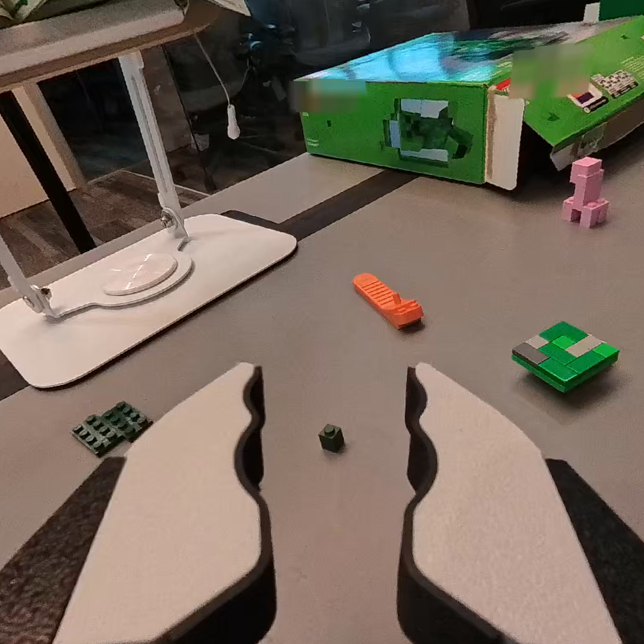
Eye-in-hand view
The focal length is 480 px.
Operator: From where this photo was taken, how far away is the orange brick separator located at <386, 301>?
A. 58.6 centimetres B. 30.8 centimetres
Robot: B
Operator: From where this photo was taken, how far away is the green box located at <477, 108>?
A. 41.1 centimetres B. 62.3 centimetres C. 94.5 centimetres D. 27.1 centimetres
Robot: A
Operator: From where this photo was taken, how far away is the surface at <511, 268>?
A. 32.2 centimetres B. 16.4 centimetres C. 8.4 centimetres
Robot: A
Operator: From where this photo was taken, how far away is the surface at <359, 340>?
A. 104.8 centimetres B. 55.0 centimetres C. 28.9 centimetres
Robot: C
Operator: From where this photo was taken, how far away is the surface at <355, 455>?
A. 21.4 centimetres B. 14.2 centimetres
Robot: A
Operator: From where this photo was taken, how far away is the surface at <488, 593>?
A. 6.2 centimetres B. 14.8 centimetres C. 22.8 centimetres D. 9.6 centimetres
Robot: A
